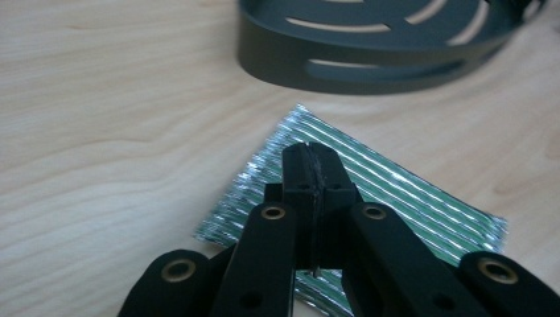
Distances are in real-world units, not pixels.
What is the direct line distance between the point at 452,219 and the point at 176,227? Use a full sentence. -> The distance from the point at 452,219 to the point at 176,227 is 14.8 centimeters.
How far into the scene is the point at 406,155, counting from the camera? Use a full sentence. -> In this image, the depth of the point at 406,155 is roughly 17.7 centimeters.
Is the camera closer to the packet @ 408,198 than to the point at 130,248? (Y/N) -> N.
